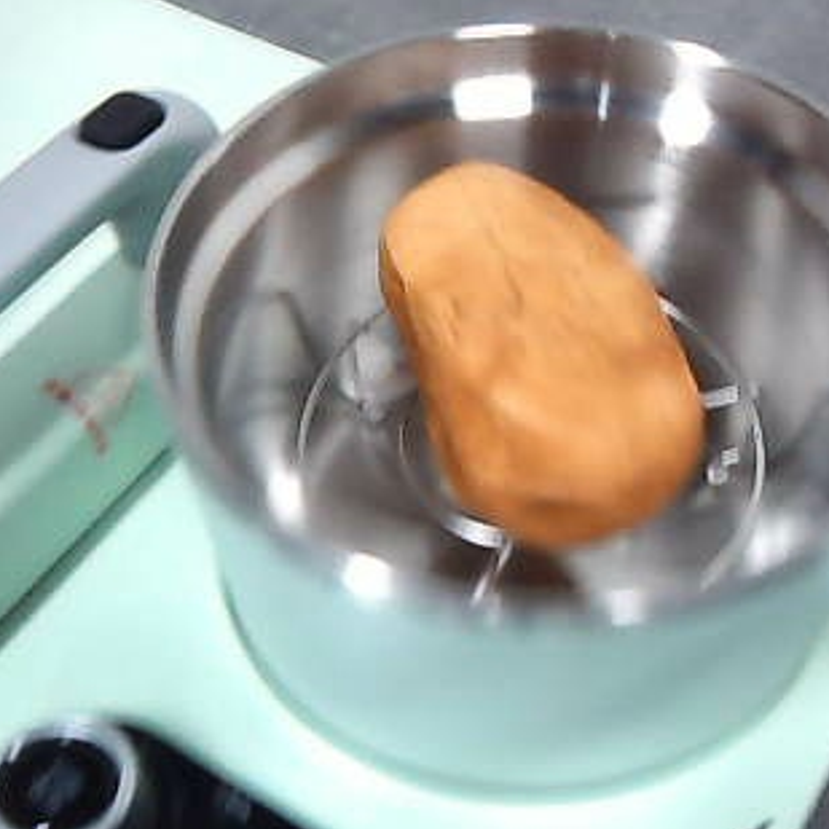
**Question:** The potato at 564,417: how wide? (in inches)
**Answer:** 2.0 in

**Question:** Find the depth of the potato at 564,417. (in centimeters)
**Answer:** 23.1 cm

